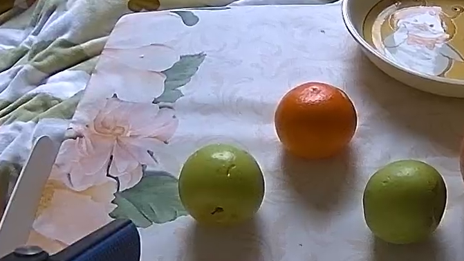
Prompt: how wide the orange fruit at (317, 117) is?
Response: 55 mm

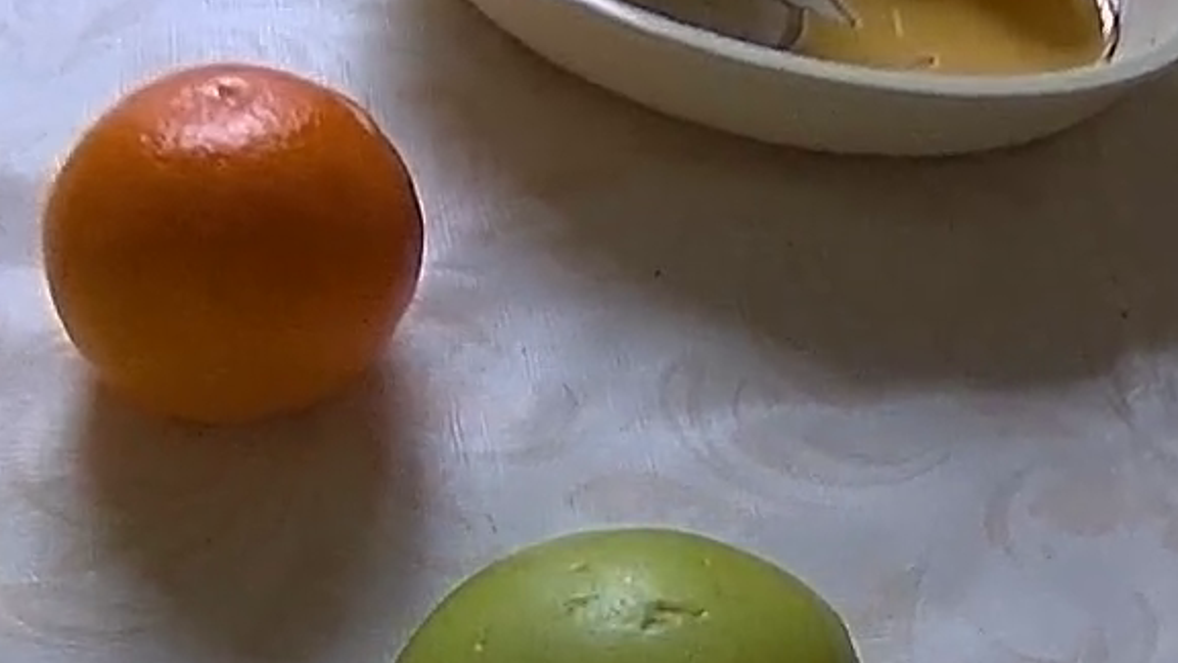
Prompt: how wide the tangerine at (228, 226) is?
Response: 54 mm

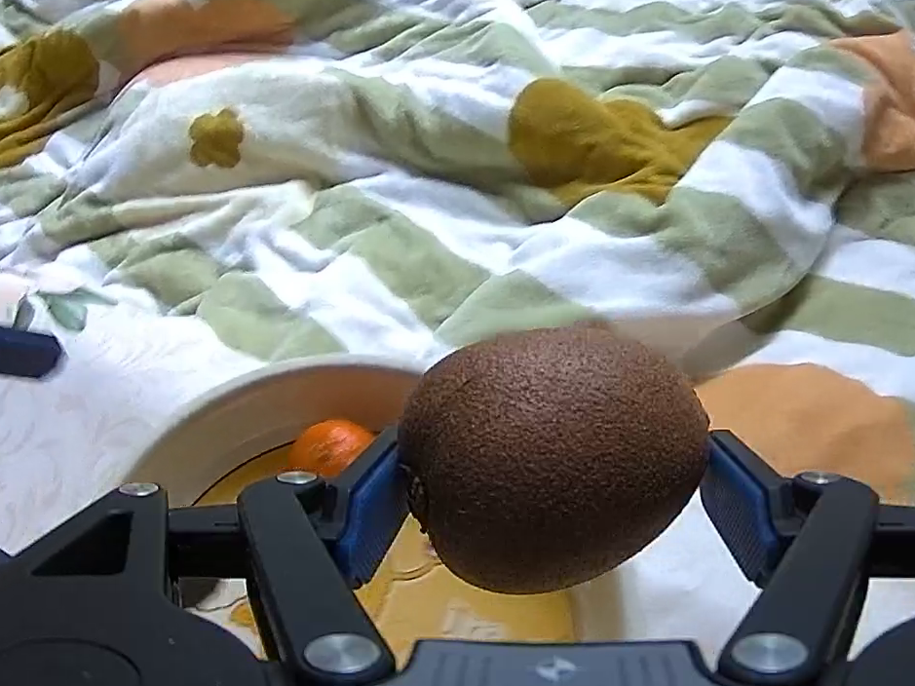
Prompt: how wide the kiwi at (555, 447) is?
Response: 51 mm

